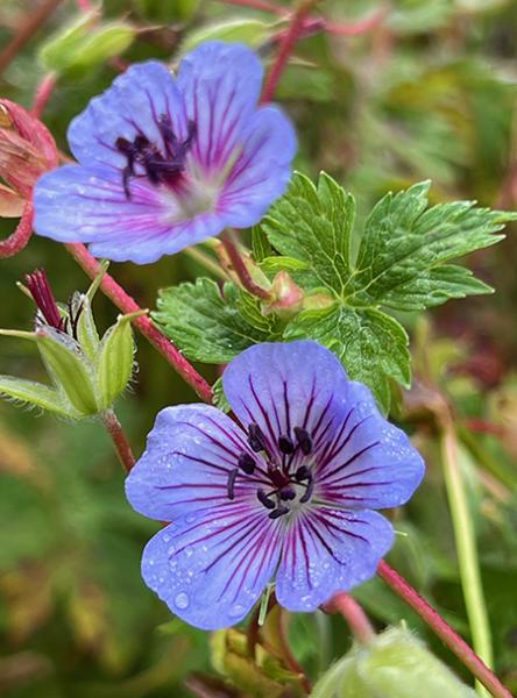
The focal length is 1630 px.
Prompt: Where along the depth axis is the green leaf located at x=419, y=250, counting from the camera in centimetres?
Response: Roughly 19 cm from the viewpoint.

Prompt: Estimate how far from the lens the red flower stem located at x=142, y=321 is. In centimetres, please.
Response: Roughly 19 cm from the viewpoint.

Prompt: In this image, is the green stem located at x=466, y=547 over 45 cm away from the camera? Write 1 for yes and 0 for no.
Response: 0

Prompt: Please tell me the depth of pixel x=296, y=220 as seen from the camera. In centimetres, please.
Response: Close to 19 cm.

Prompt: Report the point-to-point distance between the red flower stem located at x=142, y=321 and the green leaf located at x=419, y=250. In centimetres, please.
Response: Looks like 3 cm.

